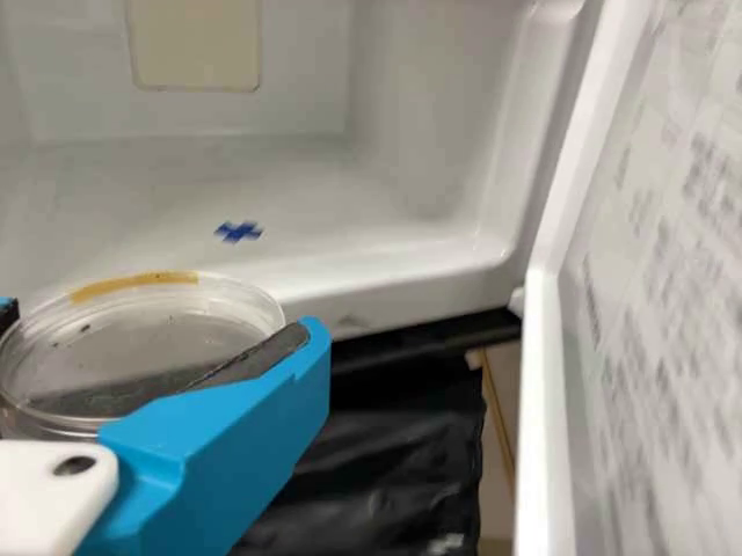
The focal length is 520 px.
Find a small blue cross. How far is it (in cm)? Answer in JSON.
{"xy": [238, 231], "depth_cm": 30.6}
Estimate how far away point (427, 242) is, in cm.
32.1
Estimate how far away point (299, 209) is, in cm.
34.0
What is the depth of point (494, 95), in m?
0.298
